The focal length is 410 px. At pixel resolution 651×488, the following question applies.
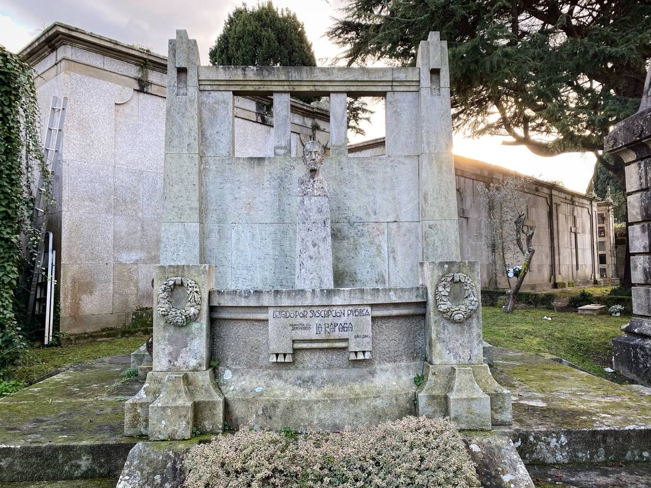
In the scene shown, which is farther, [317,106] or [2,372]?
[317,106]

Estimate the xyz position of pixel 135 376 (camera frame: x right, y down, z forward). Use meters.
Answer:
(-2.58, 1.80, 5.63)

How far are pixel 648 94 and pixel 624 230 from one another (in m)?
26.0

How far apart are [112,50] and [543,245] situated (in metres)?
20.6

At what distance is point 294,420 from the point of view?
3.73 meters

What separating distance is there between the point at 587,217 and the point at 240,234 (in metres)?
28.0

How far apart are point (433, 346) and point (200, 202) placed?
3.05m

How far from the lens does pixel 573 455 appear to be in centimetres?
363

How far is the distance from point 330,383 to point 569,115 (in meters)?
11.2

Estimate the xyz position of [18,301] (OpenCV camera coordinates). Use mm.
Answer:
(-6383, 1198, 8601)

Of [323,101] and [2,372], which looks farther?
[323,101]

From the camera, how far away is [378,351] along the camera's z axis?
3.99 metres

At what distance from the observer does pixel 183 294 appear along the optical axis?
3847mm

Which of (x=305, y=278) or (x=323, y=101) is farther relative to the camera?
(x=323, y=101)

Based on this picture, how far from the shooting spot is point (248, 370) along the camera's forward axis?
3.93 metres

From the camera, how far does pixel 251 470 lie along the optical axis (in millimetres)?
2847

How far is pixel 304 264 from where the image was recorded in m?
4.62

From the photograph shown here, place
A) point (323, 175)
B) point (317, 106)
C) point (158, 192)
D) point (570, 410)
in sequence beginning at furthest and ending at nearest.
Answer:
point (317, 106) > point (158, 192) > point (323, 175) > point (570, 410)

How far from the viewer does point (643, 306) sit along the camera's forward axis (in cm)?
636

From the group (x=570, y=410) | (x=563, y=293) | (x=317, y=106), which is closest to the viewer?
(x=570, y=410)

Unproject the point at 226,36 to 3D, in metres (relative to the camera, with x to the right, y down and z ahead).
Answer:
(-4.17, -8.80, 17.41)

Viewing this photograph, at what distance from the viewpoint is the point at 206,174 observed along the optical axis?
4990mm

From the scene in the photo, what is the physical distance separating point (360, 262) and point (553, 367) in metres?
3.40
